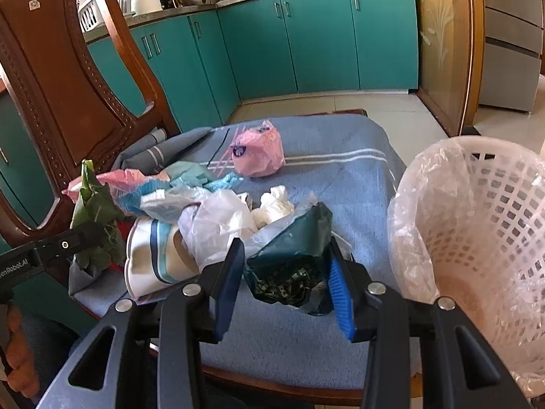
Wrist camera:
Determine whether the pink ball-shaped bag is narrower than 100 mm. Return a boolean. True
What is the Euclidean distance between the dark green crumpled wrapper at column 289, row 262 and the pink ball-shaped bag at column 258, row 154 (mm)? 199 mm
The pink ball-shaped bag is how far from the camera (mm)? 284 mm
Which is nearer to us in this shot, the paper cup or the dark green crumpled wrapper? The dark green crumpled wrapper
